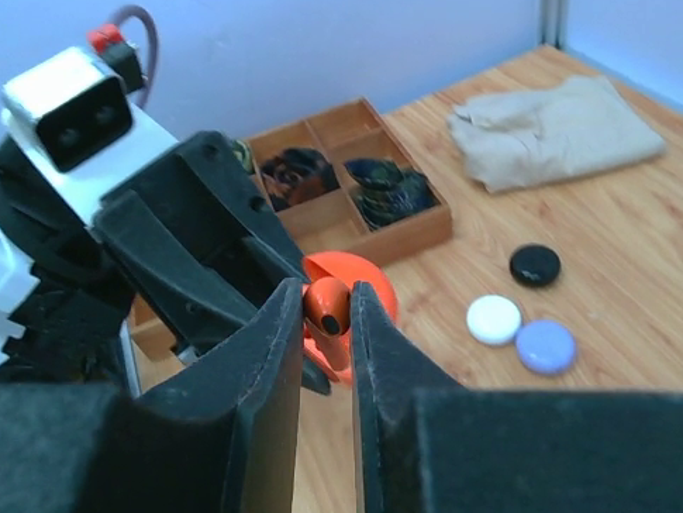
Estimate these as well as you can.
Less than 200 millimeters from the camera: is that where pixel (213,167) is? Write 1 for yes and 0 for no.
0
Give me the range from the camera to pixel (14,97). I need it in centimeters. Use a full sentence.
Pixel (14,97) is at a depth of 21.0 centimeters.
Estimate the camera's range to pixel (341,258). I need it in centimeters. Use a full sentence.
The camera sees pixel (341,258) at a depth of 21.3 centimeters.
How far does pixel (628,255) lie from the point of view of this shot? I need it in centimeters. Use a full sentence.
In this image, the depth of pixel (628,255) is roughly 53.9 centimeters.
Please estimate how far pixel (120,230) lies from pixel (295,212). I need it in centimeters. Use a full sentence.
As the crow flies, pixel (120,230) to pixel (295,212) is 38.1 centimeters.
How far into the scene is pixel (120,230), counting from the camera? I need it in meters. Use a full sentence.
The distance between the lens and pixel (120,230) is 0.233 meters.
